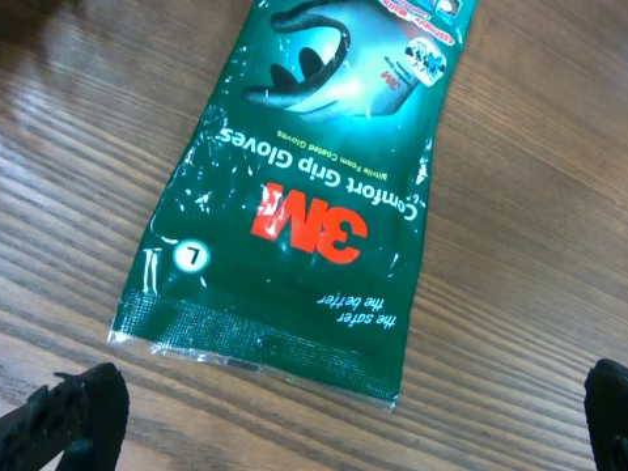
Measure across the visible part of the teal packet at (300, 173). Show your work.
Physical span ≈ 13.2 cm
Endpoints: (188, 146), (425, 203)
Span in the image = √((425 - 188)² + (203 - 146)²) = 244 px
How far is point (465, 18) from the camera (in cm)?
29.6
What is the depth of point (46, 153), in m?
0.196
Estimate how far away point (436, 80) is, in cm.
27.3
